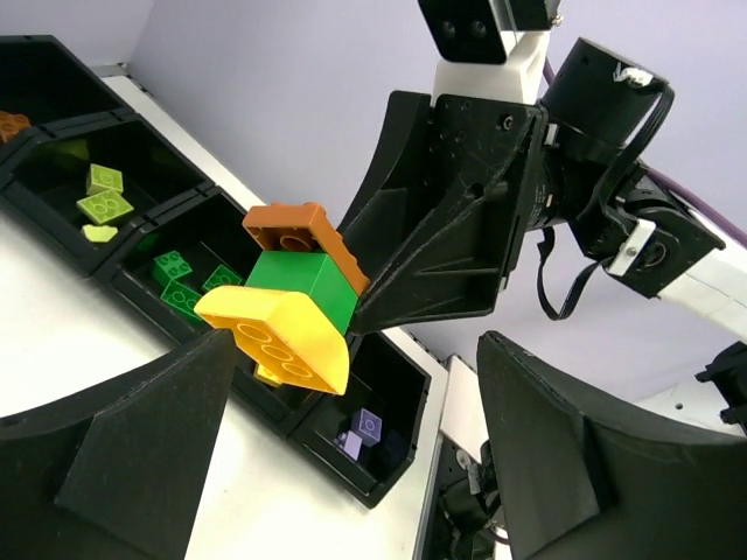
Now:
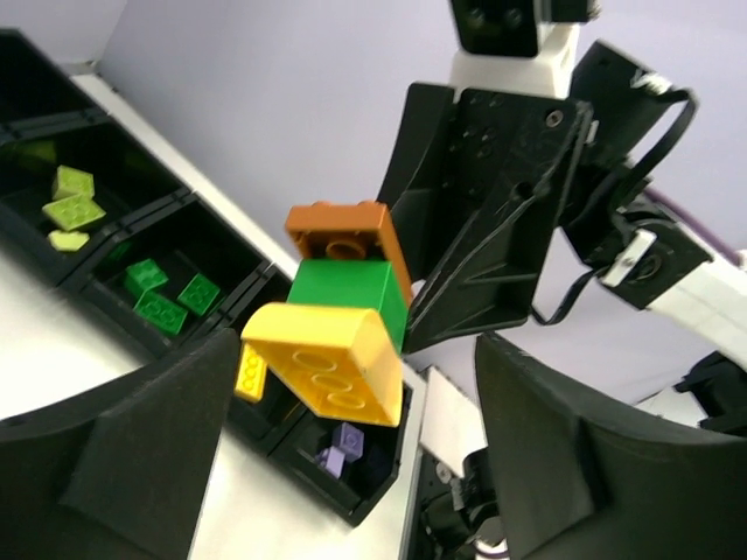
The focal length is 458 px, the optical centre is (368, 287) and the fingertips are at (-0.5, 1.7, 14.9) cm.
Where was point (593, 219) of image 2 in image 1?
[596, 211]
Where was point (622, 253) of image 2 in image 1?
[625, 243]
